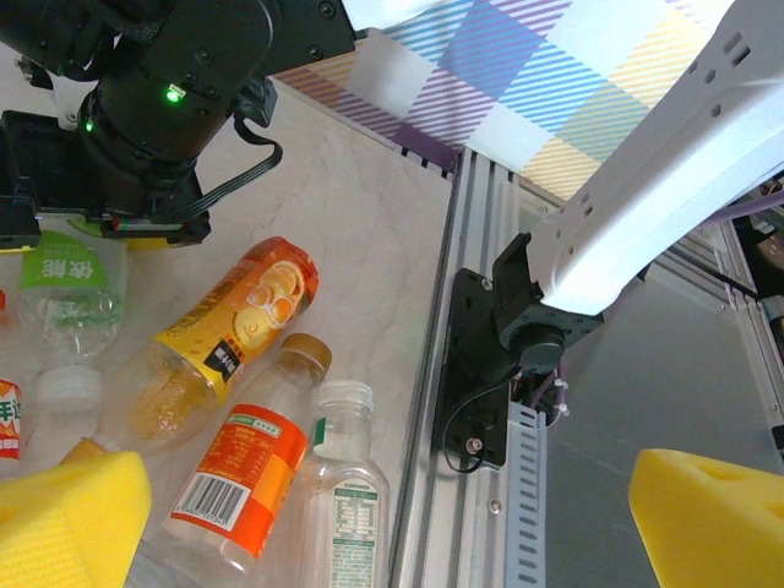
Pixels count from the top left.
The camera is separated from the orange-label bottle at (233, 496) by 265 millimetres.
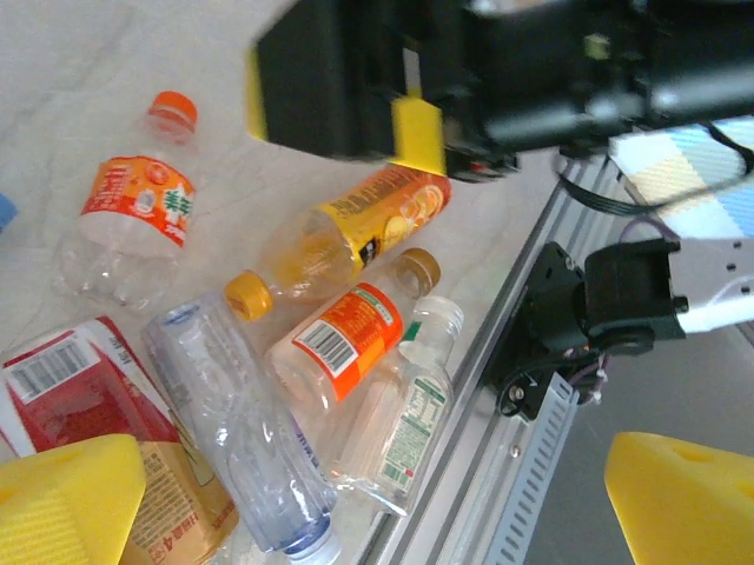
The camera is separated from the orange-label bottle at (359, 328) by 310 millimetres.
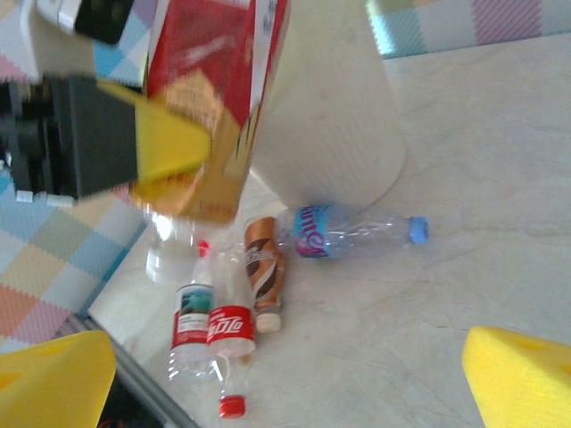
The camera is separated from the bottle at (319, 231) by 442 millimetres.
